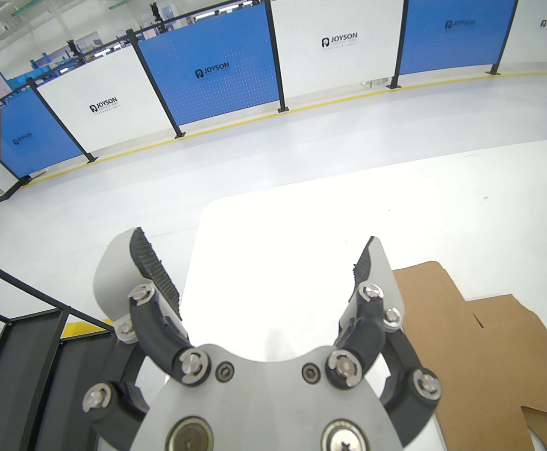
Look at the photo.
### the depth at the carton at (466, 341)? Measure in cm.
It's roughly 22.0cm from the lens.

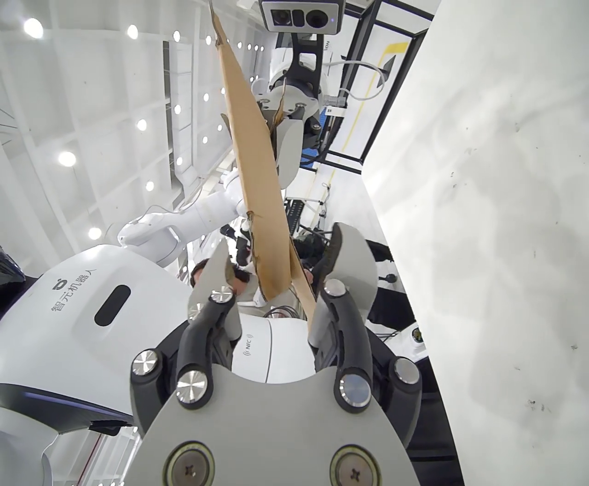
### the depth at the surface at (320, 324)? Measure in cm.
It's roughly 8.5cm from the lens.

